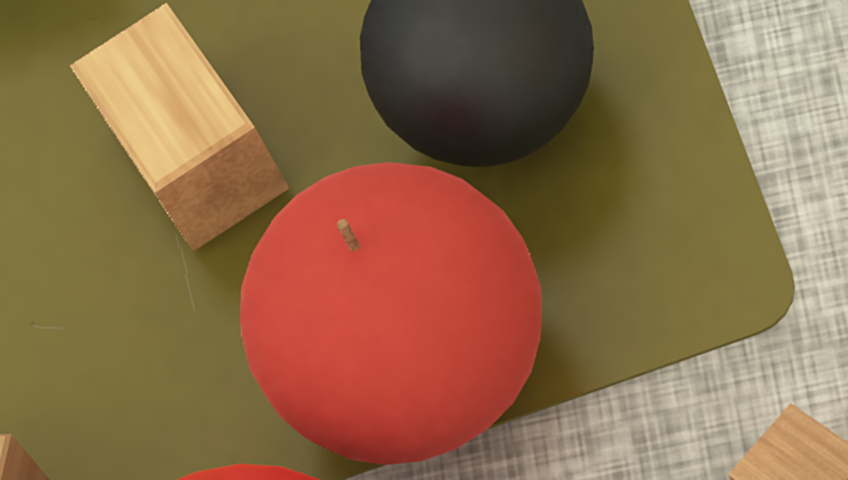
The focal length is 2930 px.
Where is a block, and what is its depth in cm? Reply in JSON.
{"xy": [180, 126], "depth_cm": 71.5}
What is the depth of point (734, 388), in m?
0.682
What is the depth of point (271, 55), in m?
0.760
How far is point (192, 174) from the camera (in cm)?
71.2
